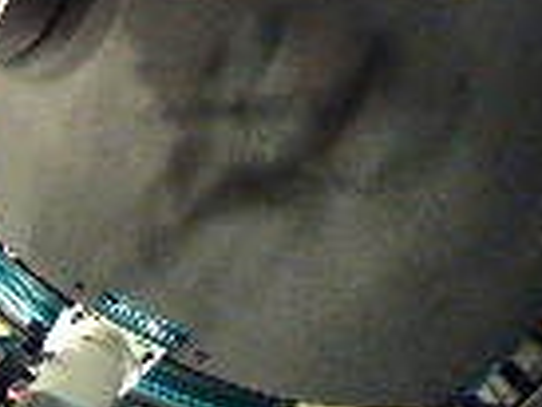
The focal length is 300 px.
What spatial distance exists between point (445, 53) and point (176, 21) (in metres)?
0.242

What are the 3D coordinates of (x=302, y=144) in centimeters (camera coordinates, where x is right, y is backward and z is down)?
(2.6, -25.1, -4.6)

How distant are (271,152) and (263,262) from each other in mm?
99

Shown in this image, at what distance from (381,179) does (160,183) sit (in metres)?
0.185

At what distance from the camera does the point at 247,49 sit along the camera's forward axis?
8.66 inches

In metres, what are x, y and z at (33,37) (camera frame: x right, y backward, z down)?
(-0.205, -0.180, -0.118)

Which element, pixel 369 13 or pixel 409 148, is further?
pixel 409 148

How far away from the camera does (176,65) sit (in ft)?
0.721

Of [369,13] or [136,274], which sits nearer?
[369,13]

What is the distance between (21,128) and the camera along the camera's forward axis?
232 millimetres

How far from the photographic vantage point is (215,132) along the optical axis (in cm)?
24.2

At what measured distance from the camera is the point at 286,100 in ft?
0.778

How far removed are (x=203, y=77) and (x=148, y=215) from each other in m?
0.131

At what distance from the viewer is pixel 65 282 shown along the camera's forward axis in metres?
0.292

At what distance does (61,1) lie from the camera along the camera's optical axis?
18.2 cm

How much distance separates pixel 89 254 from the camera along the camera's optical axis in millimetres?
279

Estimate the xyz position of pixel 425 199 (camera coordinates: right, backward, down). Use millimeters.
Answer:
(137, -279, 8)

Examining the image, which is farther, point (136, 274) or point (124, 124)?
point (136, 274)

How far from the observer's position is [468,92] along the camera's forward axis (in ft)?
0.824

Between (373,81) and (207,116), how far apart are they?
0.141m

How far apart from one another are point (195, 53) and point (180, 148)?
0.081 metres
